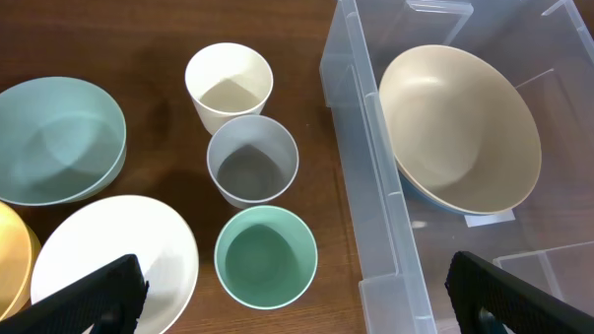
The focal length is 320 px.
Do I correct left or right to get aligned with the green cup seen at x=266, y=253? Left.
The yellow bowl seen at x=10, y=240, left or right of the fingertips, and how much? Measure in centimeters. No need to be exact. 25cm left.
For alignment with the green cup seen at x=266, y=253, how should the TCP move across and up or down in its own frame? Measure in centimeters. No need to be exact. 3cm left, 15cm down.
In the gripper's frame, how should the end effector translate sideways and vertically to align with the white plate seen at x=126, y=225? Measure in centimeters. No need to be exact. 16cm left, 11cm down.
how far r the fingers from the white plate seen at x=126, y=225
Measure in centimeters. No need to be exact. 25cm.
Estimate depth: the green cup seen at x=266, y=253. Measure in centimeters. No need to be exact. 32cm.
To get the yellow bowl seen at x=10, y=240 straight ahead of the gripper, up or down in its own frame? Down.
